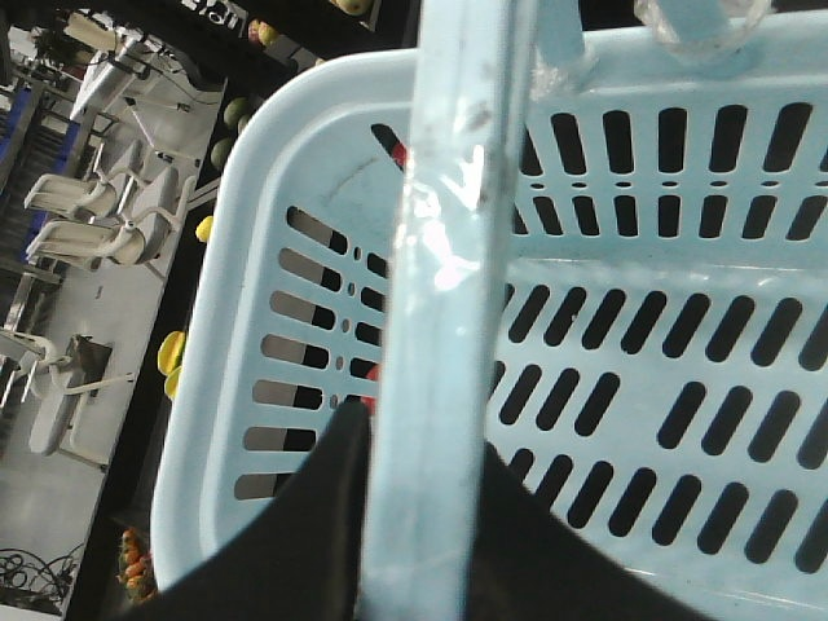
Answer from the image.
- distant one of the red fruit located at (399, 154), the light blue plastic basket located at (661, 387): the light blue plastic basket
